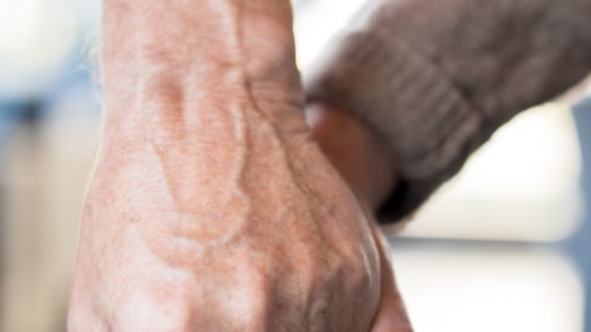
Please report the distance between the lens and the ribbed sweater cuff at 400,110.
It's roughly 24.9 in from the lens.
